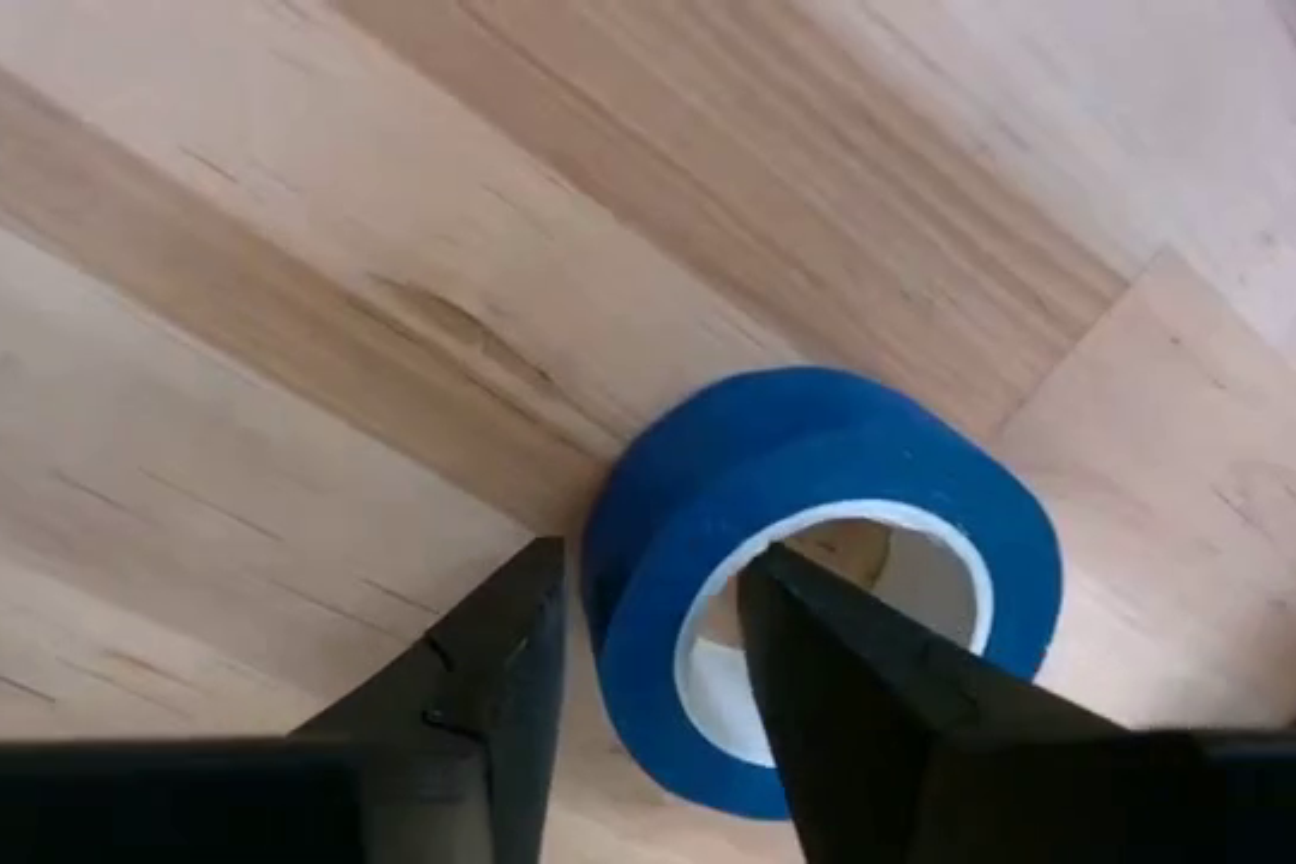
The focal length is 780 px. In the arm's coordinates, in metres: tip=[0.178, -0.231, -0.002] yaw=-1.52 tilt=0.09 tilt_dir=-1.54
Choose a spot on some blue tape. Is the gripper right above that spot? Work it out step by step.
Blue tape: pixel (769, 457)
Going straight down, the gripper lands at: (660, 566)
Error right in the picture ≈ 0.009 m
Error up in the picture ≈ 0.022 m
Picture right, in the arm's axes = (cos(yaw), sin(yaw)) = (cos(-1.52), sin(-1.52)) = (0.051, -0.999)
Picture up, in the arm's axes = (-sin(yaw), cos(yaw)) = (0.999, 0.051)
Move = error right × picture right + error up × picture up = 0.009 × (0.051, -0.999) + 0.022 × (0.999, 0.051) = (0.022, -0.008) m
New position = tip + move = (0.178, -0.231) + (0.022, -0.008) = (0.200, -0.239) m
Length of the move = √(0.022² + (-0.008)²) = 0.023 m
Lined up (within 0.02 m)? 0.023 ≥ 0.02, so no
